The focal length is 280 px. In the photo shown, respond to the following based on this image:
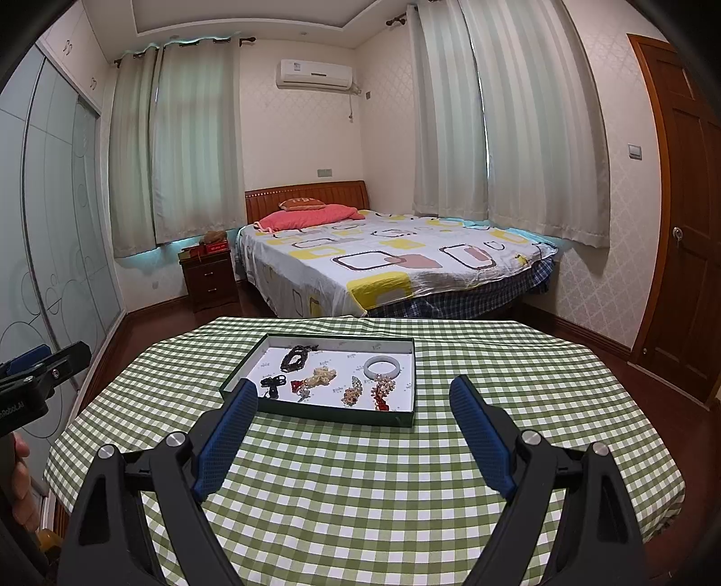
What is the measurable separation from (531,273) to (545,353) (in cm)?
97.2

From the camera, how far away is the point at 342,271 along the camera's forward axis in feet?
2.966

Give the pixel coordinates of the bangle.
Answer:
(382, 368)

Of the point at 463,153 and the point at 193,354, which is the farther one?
the point at 463,153

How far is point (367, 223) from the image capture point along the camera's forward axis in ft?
6.838

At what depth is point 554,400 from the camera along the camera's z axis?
1.219ft

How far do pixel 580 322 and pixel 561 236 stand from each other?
1.842 feet

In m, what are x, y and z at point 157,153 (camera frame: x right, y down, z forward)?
(-1.717, -1.370, 1.680)

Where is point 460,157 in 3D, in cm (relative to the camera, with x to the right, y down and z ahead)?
(79.9, -111.8, 170.1)

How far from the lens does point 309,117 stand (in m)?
2.417

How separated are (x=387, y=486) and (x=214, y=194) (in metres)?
2.607

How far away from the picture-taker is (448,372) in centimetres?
49.2

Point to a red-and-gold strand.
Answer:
[383,392]

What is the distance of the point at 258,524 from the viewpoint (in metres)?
0.238

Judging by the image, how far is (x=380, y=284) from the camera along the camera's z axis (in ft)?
2.638

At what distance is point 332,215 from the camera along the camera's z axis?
7.668 ft

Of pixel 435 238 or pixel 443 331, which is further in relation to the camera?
pixel 435 238

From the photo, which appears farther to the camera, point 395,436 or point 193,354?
point 193,354

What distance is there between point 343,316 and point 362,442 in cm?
43.8
